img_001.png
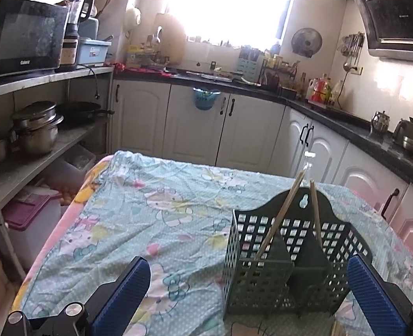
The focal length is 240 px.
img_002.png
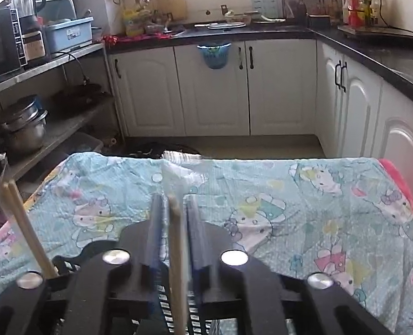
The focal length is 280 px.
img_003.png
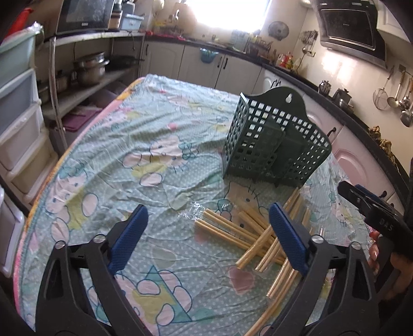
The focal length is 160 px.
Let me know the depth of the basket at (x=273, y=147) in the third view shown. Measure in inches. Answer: Approximately 8.7 inches
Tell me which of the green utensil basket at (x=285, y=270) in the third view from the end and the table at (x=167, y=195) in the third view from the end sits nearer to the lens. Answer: The green utensil basket
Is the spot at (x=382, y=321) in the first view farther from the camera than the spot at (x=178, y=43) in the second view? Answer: No
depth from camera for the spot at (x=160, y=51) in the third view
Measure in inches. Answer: Approximately 48.9 inches
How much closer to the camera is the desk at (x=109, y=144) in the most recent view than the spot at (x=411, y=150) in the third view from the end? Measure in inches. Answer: 21.2 inches
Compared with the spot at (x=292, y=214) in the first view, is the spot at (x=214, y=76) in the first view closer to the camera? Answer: No
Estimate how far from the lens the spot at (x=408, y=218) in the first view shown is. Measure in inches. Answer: Approximately 20.4 inches
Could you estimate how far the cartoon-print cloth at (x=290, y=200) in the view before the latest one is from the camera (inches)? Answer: Approximately 18.5 inches
